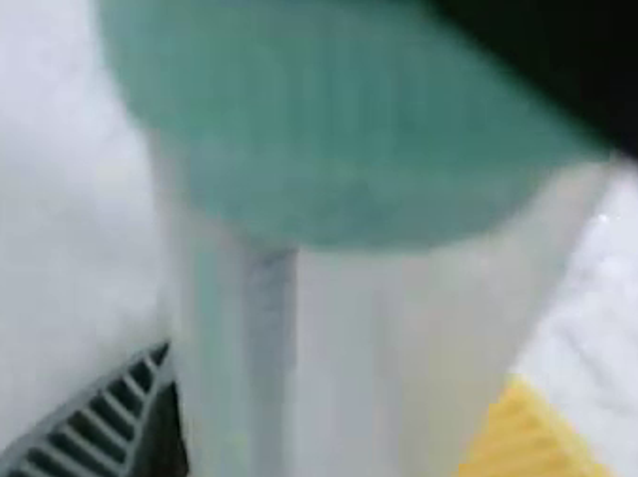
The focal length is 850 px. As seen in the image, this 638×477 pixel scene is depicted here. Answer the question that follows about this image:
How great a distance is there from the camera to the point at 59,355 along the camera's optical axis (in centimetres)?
25.1

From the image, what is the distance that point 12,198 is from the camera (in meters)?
0.280

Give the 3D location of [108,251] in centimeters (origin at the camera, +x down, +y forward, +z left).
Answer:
(0.4, 27.3, 6.8)

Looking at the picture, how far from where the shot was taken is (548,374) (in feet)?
0.890

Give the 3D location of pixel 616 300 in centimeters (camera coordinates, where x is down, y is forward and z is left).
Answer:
(2.0, 29.1, -9.7)

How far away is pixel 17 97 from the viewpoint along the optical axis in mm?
305

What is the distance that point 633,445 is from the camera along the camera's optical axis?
0.861 ft

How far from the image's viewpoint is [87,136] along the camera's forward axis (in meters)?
0.299

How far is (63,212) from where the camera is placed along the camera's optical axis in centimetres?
28.0

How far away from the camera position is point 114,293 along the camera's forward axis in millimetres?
265

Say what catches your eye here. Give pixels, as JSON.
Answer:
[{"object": "pouch", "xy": [304, 100]}]
